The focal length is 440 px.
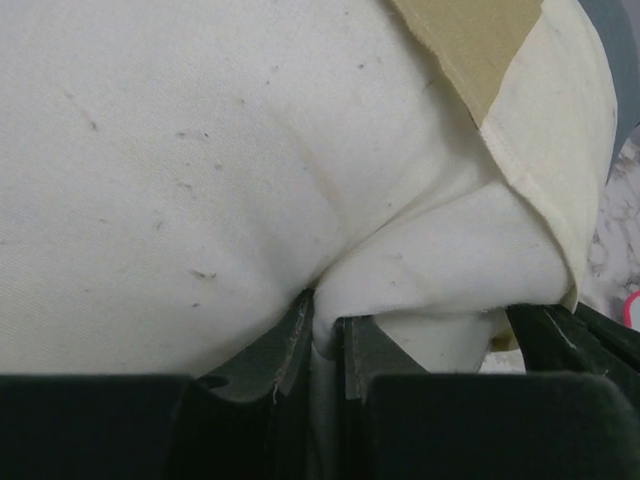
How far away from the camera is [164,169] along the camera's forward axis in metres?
0.106

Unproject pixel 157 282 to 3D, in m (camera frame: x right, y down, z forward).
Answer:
(-0.039, 0.010, 0.107)

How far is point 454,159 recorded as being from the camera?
5.24 inches

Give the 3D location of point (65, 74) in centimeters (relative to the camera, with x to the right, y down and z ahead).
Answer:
(-5.6, -3.6, 10.0)

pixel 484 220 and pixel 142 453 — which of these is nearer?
pixel 142 453

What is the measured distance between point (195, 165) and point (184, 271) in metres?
0.026

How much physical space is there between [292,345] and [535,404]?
6.7 centimetres

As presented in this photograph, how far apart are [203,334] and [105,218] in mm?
37

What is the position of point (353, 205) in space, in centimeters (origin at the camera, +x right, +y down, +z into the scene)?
(1.0, -1.0, 12.5)

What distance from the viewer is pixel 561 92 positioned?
14.7 cm

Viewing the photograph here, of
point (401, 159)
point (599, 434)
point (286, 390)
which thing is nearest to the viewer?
point (599, 434)

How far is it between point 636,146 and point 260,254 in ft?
2.540

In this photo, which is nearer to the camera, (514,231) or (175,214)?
(175,214)

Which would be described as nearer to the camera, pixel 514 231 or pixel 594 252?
pixel 514 231

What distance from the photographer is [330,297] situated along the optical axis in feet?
0.395

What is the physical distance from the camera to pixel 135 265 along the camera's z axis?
0.343ft

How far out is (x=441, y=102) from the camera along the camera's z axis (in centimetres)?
12.8

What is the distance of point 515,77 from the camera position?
0.449ft

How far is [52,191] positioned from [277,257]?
0.176ft

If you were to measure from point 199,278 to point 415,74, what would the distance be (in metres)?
0.083

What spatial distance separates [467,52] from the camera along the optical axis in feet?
0.419

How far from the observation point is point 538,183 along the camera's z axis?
0.135m

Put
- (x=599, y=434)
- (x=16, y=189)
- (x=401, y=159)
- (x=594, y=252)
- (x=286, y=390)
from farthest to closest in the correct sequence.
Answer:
(x=594, y=252) > (x=401, y=159) > (x=16, y=189) > (x=286, y=390) > (x=599, y=434)
